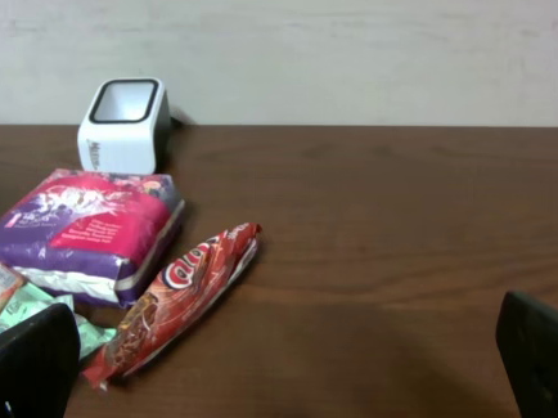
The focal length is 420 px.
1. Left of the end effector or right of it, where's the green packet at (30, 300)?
Left!
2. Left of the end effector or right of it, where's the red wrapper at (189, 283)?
Left!
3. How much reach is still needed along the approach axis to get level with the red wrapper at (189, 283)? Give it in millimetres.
It's 168mm.
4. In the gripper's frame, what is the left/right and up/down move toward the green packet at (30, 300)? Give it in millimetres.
Move the gripper 172mm left and 119mm down.
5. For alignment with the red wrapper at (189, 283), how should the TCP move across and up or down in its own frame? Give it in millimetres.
The gripper should go 65mm left and 116mm down.
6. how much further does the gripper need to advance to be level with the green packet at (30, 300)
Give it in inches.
Approximately 6.0in.
